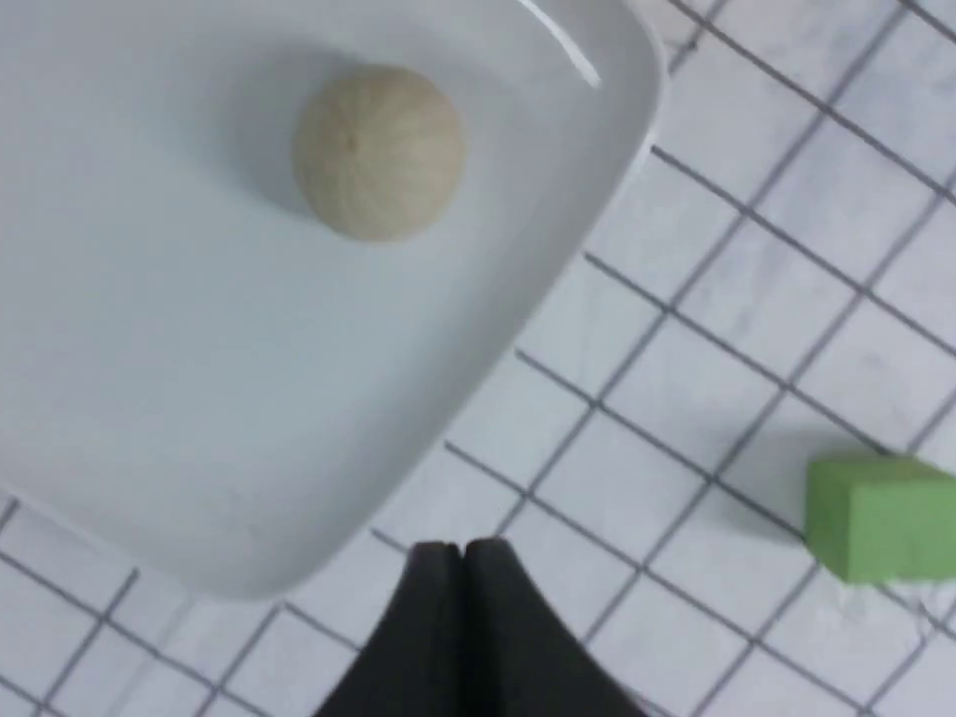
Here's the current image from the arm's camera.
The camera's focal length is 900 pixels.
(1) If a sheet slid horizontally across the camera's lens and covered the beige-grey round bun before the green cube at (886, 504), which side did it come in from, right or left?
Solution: Left.
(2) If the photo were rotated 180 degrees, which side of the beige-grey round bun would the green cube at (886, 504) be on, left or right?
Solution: Left.
